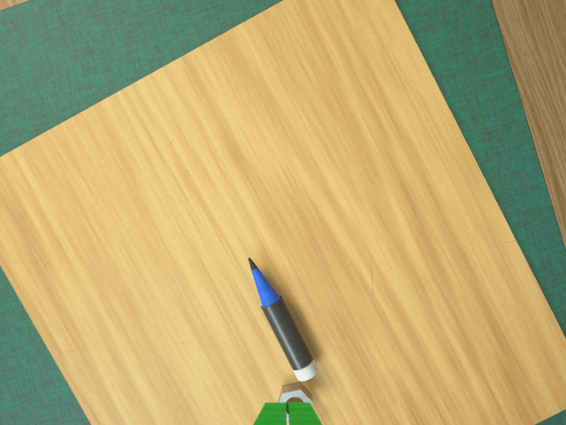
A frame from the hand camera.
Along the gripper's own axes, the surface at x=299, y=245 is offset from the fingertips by 0.01 m right, 0.03 m up and 0.20 m forward.
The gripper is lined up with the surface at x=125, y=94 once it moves 0.13 m left and 0.15 m up.
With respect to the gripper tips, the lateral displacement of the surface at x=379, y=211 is 0.07 m right.
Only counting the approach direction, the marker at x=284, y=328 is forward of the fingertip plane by 0.19 m.
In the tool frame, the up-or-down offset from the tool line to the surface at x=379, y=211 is 0.06 m up.
